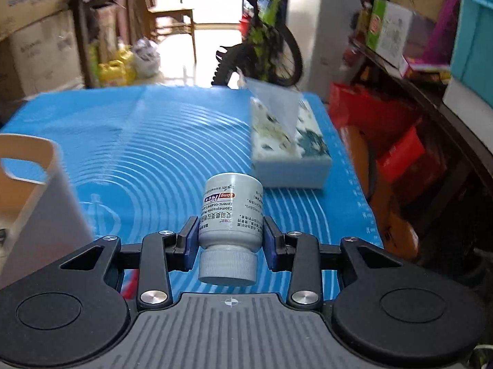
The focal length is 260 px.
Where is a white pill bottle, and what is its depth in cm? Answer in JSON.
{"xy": [230, 211], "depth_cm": 12.0}
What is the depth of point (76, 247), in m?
0.191
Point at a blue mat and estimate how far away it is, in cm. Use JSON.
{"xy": [150, 142], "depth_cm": 37.3}
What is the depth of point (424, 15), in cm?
55.7
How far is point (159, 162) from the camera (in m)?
0.341
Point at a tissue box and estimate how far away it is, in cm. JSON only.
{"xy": [287, 146], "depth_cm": 28.6}
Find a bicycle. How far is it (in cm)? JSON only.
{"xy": [260, 36], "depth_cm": 85.4}
